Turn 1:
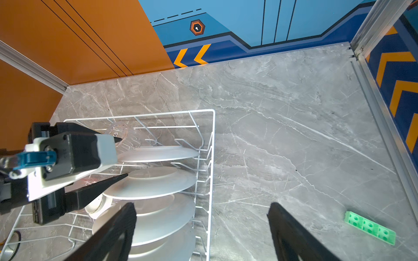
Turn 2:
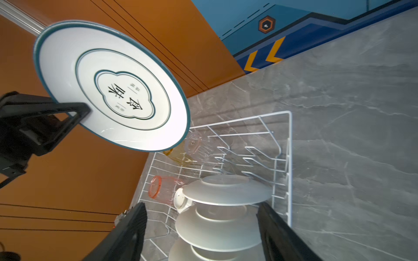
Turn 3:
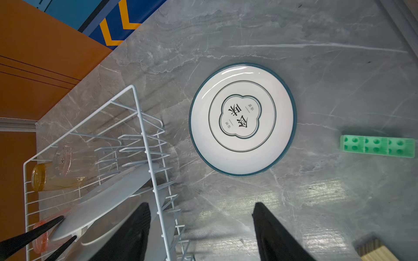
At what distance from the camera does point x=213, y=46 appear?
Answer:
298 millimeters.
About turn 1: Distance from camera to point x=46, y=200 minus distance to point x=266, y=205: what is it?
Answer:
-157 millimeters.
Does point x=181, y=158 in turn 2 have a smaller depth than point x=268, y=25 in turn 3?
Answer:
No.
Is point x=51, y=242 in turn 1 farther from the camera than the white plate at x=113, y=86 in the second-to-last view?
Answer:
Yes.
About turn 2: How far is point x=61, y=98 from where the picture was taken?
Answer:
194 millimeters.
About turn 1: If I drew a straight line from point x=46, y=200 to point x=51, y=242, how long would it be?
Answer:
437 millimeters.
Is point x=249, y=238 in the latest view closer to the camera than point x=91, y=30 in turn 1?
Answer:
Yes.
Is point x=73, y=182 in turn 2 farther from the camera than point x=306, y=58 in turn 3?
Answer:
Yes.
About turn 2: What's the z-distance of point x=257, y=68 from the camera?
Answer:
538 millimeters.
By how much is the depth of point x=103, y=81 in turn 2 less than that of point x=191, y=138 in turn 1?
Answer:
246 millimeters.
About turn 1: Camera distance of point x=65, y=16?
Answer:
446 millimeters.
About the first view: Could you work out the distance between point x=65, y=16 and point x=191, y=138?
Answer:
517 millimeters.
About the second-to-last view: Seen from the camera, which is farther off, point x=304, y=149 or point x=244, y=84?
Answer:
Point x=244, y=84.
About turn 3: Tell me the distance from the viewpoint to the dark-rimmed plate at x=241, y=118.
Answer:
257 millimeters.
